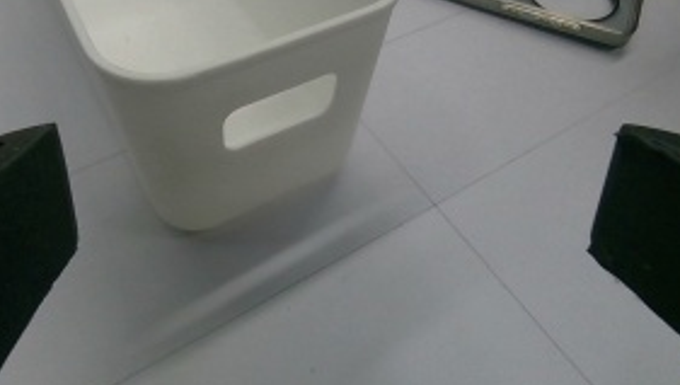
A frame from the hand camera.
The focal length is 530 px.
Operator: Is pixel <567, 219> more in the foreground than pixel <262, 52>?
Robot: nope
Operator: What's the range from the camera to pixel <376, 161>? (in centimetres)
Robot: ~24.0 cm
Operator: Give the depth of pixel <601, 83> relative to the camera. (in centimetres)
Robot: ~28.3 cm
